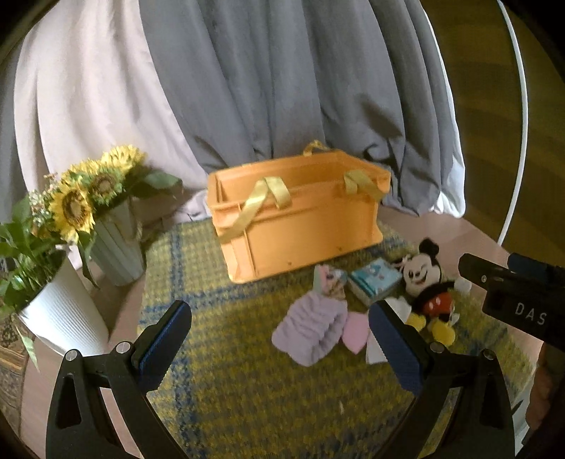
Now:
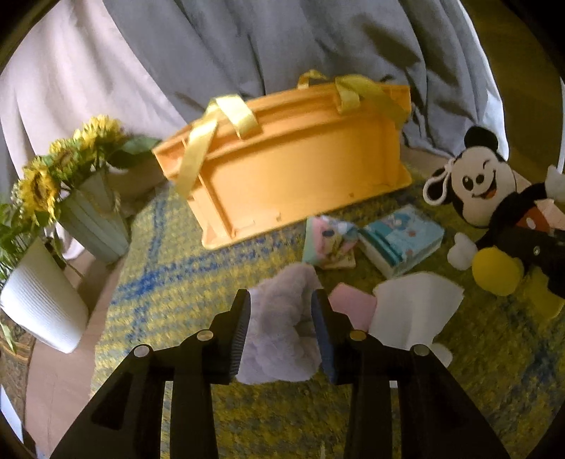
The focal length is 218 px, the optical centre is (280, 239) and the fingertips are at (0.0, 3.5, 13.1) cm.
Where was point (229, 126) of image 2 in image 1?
[272, 200]
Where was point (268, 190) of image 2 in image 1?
[286, 243]
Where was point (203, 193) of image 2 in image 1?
[242, 242]
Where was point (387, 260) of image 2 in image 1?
[366, 293]
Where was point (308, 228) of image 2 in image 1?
[315, 273]
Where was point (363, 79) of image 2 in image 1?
[361, 172]
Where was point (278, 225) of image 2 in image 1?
[290, 268]
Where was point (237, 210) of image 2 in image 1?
[261, 256]
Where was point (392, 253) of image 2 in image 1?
[369, 289]
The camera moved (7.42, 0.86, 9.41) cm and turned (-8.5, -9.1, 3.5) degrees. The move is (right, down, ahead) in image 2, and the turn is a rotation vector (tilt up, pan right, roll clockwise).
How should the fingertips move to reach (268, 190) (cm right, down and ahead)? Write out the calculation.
Match in image 1: (286, 243)
Lens distortion: small
Without the rotation = (286, 243) rotated by (8.5, 9.1, -3.5) degrees = (321, 209)
Shift in x = 321 − 268 = 53 px
Pixels from centre = 321 − 280 = 41 px
Depth = (focal length × move right − pixels from centre × move ahead) ÷ shift = (218 × 7.42 − 41 × 9.41) ÷ 53 = (1617.56 − 385.81) ÷ 53 = 1231.75 ÷ 53 = 23.2 cm
Right of the camera ≈ -1.2 cm
Down from the camera ≈ -5.4 cm
Offset = (right, down, depth) − fingertips = (-1.2, -5.4, 23.2) − (0.0, 3.5, 13.1) = (-1.2, -8.9, 10.1) cm
If I closed now, would that point be between the fingertips? no
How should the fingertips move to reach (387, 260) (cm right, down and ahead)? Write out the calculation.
Match in image 1: (366, 293)
Lens distortion: too large to triangulate
Depth ≈ 16.0 cm
Right of the camera ≈ 8.6 cm
Down from the camera ≈ 1.6 cm
Offset = (right, down, depth) − fingertips = (8.6, 1.6, 16.0) − (0.0, 3.5, 13.1) = (8.6, -1.9, 2.9) cm
If I closed now, would that point be between the fingertips? no
